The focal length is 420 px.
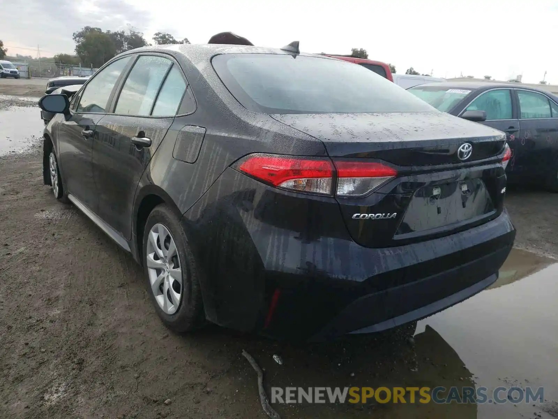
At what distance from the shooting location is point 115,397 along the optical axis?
2010 millimetres

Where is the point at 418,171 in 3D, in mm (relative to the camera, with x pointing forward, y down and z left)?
(1860, -165, -612)

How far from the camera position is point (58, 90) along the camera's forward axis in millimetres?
8656

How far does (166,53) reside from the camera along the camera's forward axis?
9.19 feet

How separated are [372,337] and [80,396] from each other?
1.63 meters

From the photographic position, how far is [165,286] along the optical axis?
2480 mm

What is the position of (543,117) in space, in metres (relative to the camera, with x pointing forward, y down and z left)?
(6.08, -1.32, -3.80)

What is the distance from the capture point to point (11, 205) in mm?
4637

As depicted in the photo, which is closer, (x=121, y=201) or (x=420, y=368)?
(x=420, y=368)

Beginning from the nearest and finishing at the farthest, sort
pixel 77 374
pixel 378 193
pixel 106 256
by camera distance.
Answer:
pixel 378 193 < pixel 77 374 < pixel 106 256

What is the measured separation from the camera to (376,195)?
1755 mm

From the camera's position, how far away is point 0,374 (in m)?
2.11

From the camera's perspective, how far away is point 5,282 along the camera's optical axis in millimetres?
2998

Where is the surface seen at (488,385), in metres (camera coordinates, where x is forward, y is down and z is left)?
(2.24, 0.93, -1.11)

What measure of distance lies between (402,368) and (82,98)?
347 cm

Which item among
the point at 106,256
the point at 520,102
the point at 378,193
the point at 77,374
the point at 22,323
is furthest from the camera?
the point at 520,102

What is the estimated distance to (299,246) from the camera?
1.74 m

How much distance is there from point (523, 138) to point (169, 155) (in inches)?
206

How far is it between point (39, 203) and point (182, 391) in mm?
3617

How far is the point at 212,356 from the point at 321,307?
0.88m

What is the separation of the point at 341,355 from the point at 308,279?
2.94 ft

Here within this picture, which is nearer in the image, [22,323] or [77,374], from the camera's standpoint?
[77,374]

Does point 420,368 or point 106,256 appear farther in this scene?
point 106,256
